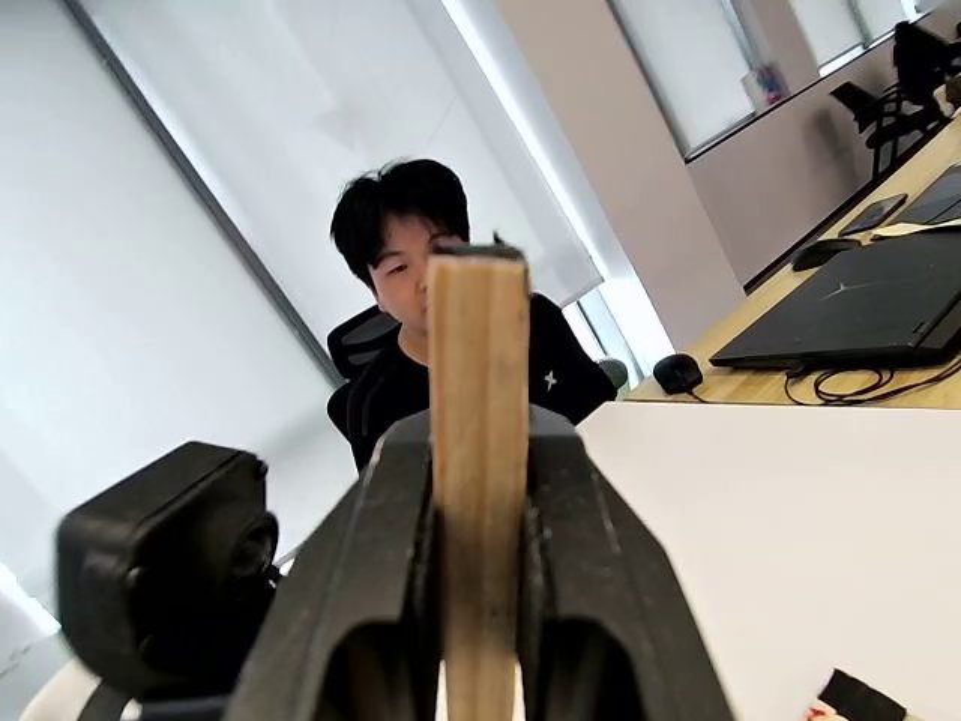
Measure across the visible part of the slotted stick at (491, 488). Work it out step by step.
True size ≈ 1.4 cm
Edge pixels: (434, 488), (524, 488)
Size in pixels = 524 - 434 = 90 px
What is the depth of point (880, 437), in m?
0.38
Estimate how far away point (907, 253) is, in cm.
61.6
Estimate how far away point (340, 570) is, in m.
0.06
